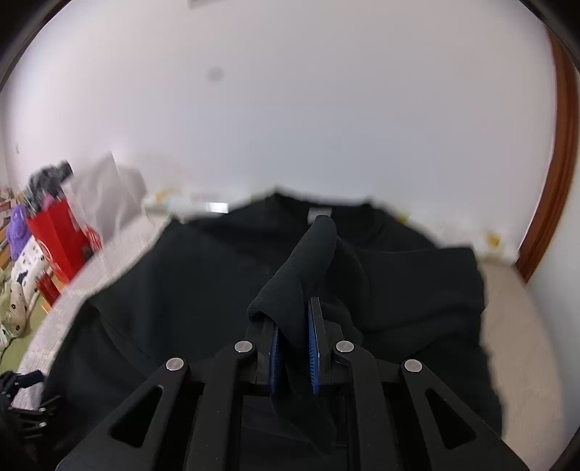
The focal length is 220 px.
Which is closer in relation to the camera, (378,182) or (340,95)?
(340,95)

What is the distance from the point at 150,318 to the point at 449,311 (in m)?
0.36

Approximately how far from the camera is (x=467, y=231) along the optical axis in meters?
0.35

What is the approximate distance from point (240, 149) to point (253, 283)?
25.3cm

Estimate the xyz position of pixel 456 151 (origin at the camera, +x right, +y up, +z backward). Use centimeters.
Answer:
(29.5, 17.2, -30.2)

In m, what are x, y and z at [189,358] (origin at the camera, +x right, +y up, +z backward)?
(-0.112, -0.120, -0.200)

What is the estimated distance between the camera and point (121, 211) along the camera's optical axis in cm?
43.2

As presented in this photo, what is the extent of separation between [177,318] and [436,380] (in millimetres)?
261

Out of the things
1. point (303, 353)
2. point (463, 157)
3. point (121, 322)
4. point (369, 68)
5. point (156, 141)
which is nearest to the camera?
point (303, 353)

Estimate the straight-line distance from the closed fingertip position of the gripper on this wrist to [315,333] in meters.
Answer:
0.04

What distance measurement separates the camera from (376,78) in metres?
0.27

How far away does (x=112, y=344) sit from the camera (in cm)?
19.2

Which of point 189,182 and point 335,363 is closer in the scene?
point 335,363

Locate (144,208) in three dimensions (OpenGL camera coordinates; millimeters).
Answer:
(-351, 89, -438)

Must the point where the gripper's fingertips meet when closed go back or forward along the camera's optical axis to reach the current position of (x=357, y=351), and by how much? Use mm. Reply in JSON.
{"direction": "back", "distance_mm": 57}

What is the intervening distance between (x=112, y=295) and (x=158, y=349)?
0.397ft

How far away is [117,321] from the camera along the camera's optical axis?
0.682ft

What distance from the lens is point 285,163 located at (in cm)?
38.4

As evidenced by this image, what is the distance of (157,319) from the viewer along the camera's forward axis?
8.79 inches

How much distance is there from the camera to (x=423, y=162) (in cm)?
33.1

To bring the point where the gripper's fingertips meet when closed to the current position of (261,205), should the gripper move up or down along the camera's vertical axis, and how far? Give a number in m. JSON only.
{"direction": "up", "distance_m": 0.104}

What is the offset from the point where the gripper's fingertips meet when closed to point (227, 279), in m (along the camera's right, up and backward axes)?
(-0.087, -0.006, -0.149)

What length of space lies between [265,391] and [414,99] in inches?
16.37

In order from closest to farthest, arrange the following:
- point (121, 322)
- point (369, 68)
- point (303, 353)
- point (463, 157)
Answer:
1. point (303, 353)
2. point (121, 322)
3. point (369, 68)
4. point (463, 157)

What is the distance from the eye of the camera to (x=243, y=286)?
0.893 feet

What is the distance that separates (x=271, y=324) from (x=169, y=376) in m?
0.05

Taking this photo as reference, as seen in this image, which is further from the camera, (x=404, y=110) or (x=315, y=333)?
(x=404, y=110)
